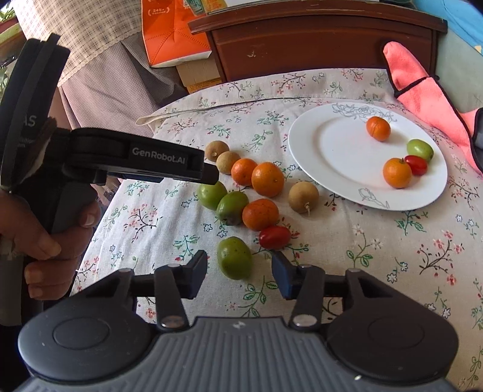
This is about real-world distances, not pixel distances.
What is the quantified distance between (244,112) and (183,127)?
0.111 metres

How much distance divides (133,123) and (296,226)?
539 millimetres

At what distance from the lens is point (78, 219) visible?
0.135 metres

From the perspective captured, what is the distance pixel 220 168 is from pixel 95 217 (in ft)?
0.497

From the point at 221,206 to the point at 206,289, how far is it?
76 millimetres

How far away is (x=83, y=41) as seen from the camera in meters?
0.339

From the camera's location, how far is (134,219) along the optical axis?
0.853ft

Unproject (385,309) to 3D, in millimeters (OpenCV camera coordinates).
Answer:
(47, 34, 54)

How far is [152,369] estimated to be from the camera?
0.124 ft

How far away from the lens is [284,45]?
0.324 metres

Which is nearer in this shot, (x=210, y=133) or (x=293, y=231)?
(x=293, y=231)

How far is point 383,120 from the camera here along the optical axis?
0.733 ft

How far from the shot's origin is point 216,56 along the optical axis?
369 millimetres

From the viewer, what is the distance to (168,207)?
10.14 inches

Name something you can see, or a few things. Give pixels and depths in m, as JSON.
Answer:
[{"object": "red tomato", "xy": [416, 165], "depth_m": 0.183}, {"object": "white plate", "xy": [338, 157], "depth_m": 0.234}, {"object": "green fruit", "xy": [419, 149], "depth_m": 0.187}]

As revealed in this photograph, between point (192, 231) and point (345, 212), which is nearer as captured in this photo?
point (345, 212)

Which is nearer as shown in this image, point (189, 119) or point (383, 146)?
point (383, 146)

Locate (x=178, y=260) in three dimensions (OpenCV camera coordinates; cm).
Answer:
(-5.7, 5.5, 20.7)
